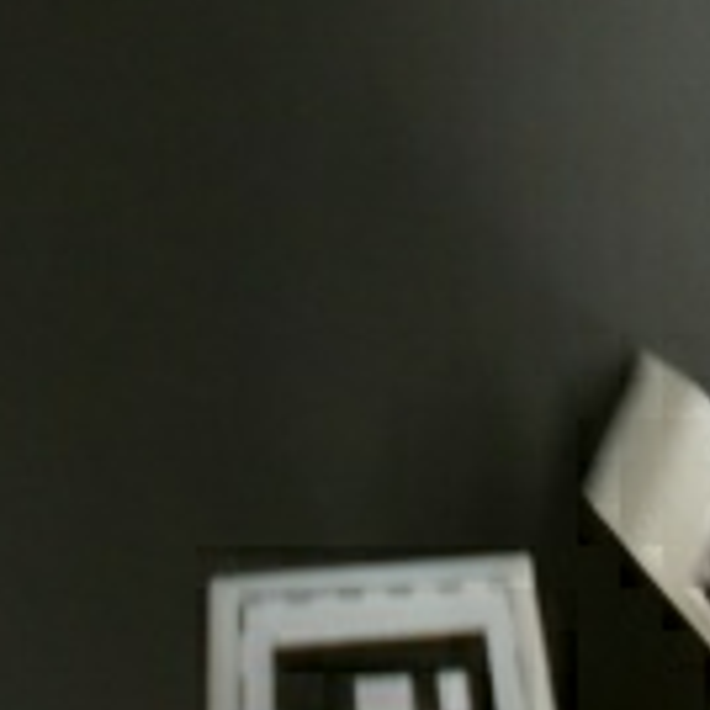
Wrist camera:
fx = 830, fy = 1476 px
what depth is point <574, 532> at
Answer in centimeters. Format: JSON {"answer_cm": 25.7}
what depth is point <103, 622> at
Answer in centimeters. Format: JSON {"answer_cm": 23.5}
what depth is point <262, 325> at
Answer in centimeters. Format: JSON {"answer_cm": 23.9}
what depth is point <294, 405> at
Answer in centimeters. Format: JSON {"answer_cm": 24.1}
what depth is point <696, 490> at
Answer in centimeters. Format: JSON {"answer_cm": 23.2}
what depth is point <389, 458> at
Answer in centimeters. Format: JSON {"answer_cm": 24.7}
